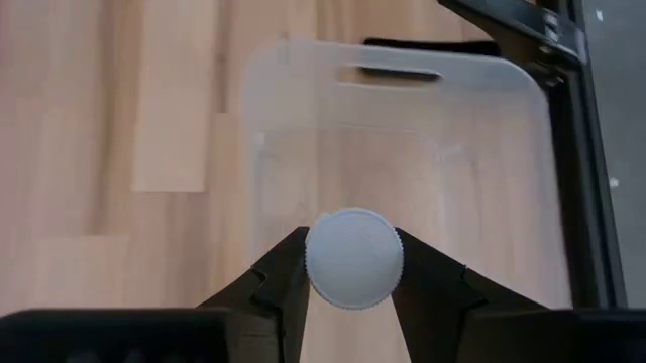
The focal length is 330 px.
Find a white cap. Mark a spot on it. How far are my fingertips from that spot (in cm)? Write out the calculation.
Where the fingertips would meet: pixel (352, 239), depth: about 10.9 cm
White cap: pixel (352, 256), depth: about 8.2 cm
Ahead = object depth - fingertip depth = 8.2 - 10.9 = -2.7 cm
Right of the fingertips: about -0.3 cm
Down from the fingertips: about 0.0 cm
Distance = sqrt(ahead^2 + right^2 + down^2) = sqrt((-2.7)^2 + (-0.3)^2 + 0.0^2) = 2.7 cm
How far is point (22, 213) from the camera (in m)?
0.19
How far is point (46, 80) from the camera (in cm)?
20.2
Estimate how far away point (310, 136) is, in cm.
22.2
